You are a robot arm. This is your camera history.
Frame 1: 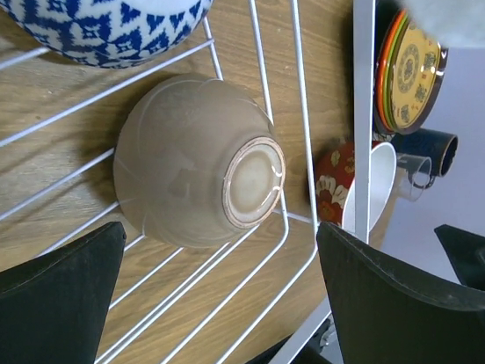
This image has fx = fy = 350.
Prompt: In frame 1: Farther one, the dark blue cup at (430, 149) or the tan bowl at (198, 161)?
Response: dark blue cup

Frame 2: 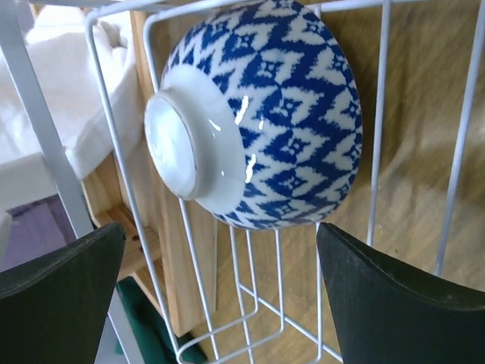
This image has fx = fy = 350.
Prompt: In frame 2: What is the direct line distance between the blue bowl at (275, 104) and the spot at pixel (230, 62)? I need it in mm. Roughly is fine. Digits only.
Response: 24

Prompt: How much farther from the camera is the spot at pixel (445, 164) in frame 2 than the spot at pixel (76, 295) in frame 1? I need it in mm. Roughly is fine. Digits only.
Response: 37

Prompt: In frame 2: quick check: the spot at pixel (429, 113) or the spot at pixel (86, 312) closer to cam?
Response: spot at pixel (86, 312)

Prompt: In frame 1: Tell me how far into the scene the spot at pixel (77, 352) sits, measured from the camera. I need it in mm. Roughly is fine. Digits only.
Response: 104

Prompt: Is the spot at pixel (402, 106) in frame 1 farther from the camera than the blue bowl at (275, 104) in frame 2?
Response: yes

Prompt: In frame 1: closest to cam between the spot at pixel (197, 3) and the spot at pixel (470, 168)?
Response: spot at pixel (197, 3)

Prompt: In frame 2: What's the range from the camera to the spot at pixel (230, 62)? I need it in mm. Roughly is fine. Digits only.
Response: 131

